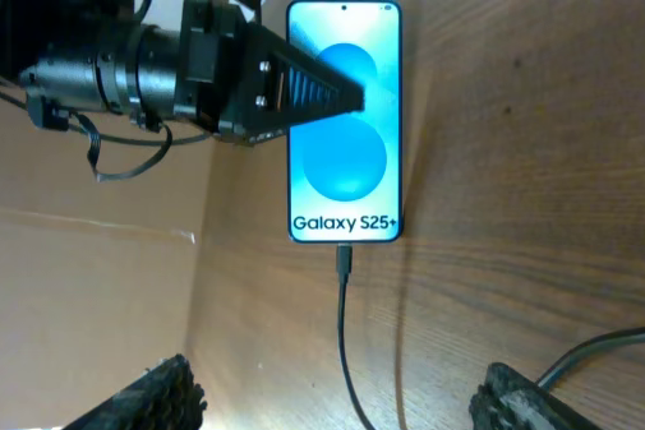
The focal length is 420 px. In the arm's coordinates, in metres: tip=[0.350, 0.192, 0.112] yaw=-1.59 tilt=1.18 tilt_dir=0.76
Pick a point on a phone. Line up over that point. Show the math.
Phone: at (346, 146)
Spot straight below the gripper: (624, 370)
Error right in the picture ≈ -0.124 m
Error up in the picture ≈ 0.135 m
Picture right, in the arm's axes = (cos(yaw), sin(yaw)) = (cos(-1.59), sin(-1.59)) = (-0.019, -1.000)
Picture up, in the arm's axes = (-sin(yaw), cos(yaw)) = (1.000, -0.019)
Move = error right · picture right + error up · picture up = -0.124 · (-0.019, -1.000) + 0.135 · (1.000, -0.019) = (0.137, 0.121) m
Target = tip + move = (0.350, 0.192) + (0.137, 0.121) = (0.487, 0.313) m
Length of the move = √(0.137² + 0.121²) = 0.183 m
Lined up before the move (within 0.02 m)? 0.183 ≥ 0.02, so no
